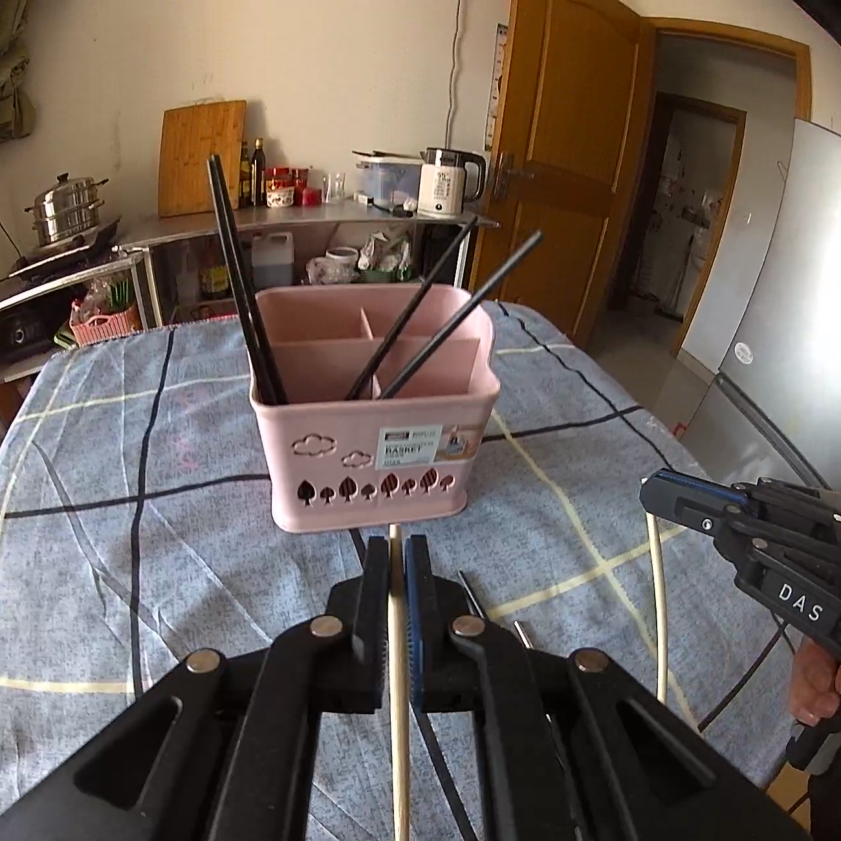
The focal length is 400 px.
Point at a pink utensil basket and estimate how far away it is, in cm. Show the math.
Location: (347, 462)
Edge pixels: (256, 413), (498, 393)
Size in the image = √((498 − 256)² + (413 − 393)²) = 243 px
Real size ≈ 13.8 cm
Depth = focal length × real size / size in the image = 400 × 13.8 / 243 = 22.7 cm
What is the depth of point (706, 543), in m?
0.279
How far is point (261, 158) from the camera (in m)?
1.098
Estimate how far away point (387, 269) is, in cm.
147.0
